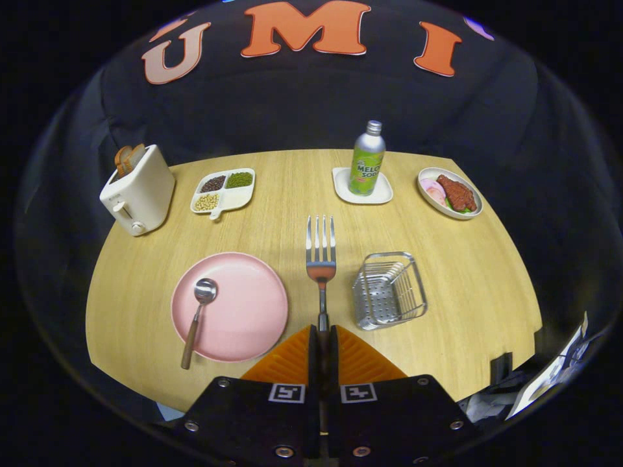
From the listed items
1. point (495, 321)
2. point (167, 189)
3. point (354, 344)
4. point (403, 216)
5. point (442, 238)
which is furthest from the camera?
point (167, 189)

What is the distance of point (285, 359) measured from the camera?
0.092 meters

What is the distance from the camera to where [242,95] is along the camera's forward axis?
514 mm

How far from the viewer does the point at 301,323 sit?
296 mm

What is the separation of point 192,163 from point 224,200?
33.7 centimetres

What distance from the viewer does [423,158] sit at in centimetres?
60.4

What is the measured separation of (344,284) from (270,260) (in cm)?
13.8

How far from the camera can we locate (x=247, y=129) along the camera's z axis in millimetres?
643

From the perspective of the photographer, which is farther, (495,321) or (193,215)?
(193,215)

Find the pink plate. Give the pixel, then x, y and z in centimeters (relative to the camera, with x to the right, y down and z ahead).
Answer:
(247, 311), at (-10.2, 13.9, 30.3)

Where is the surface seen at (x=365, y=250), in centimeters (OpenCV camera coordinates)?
(9.9, 3.6, 37.9)

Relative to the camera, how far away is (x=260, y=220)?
43.4 centimetres

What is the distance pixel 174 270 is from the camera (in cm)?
35.4

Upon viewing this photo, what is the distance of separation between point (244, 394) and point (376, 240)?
0.374 metres

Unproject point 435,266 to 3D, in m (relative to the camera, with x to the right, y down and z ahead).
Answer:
(0.234, 0.069, 0.348)

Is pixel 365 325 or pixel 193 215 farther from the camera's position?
pixel 193 215

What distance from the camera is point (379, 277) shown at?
0.315m

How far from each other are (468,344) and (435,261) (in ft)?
0.648
